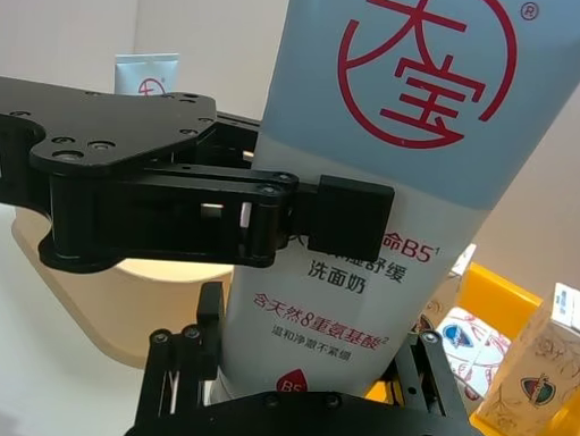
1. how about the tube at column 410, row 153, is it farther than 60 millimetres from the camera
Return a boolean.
true
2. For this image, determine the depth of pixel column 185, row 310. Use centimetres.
about 28.4 centimetres
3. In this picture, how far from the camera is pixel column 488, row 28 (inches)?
about 3.1 inches
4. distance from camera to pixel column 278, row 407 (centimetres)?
about 11.9 centimetres
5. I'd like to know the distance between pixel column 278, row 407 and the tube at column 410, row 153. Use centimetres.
about 7.4 centimetres
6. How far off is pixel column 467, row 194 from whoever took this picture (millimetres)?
about 97 millimetres
